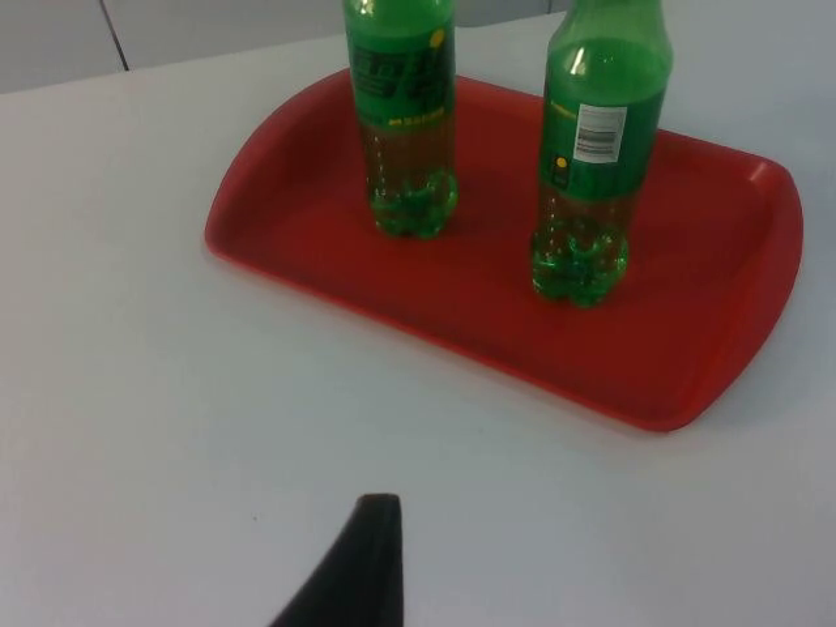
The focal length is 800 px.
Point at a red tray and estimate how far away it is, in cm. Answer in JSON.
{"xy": [648, 358], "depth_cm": 48.3}
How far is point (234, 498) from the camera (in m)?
0.436
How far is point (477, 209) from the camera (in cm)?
57.3
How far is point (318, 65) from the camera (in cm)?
70.1
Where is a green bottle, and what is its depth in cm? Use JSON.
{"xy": [401, 46], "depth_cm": 43.7}
